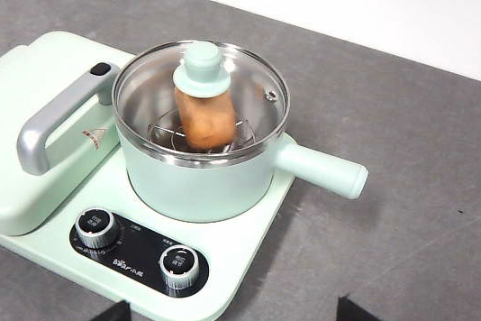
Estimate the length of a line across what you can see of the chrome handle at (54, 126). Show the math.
Actual size ≈ 13.3 cm
Opposite edges: (21, 162), (114, 64)
Size in pixels = √((114 − 21)² + (162 − 64)²) = 135 px
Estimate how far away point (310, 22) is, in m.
0.71
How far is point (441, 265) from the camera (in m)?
0.44
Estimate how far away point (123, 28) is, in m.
0.67
